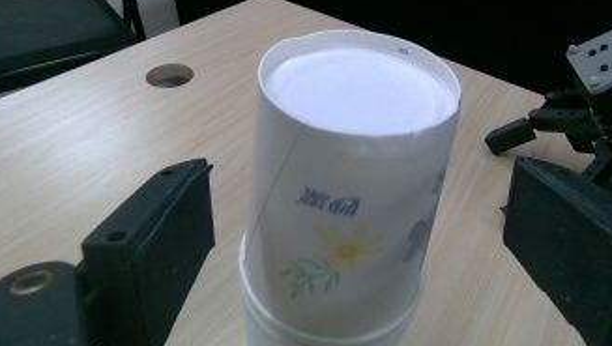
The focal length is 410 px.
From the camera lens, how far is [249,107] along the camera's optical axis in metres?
0.41

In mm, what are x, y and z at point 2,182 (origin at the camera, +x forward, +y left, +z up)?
(322, 235, -7)

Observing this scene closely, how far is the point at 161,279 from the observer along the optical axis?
0.251 ft

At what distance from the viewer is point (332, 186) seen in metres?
0.10

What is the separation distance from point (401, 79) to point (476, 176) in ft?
0.88

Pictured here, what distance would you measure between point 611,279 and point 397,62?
8.3cm

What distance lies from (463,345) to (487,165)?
0.18 meters

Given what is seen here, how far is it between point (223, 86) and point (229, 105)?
0.112ft

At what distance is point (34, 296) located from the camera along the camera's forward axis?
62 millimetres

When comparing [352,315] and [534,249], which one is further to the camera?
[352,315]

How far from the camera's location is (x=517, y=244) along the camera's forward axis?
0.09 metres

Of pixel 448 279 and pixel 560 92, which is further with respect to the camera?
pixel 560 92

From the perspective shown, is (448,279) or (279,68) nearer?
(279,68)

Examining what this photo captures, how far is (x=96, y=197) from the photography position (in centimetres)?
31.6

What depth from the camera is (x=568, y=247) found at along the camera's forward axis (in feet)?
0.24

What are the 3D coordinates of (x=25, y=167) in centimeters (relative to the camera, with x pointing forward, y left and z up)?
(33.4, 22.6, 0.5)

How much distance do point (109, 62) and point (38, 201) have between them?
0.20m

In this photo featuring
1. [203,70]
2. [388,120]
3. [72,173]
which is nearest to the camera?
[388,120]

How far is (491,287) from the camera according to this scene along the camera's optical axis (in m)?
0.28

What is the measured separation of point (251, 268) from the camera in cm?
14.3

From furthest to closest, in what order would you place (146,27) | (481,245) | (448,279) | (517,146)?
(146,27) → (517,146) → (481,245) → (448,279)

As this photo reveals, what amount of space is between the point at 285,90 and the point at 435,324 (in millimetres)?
206

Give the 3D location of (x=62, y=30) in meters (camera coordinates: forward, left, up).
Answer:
(0.951, 0.569, 0.334)
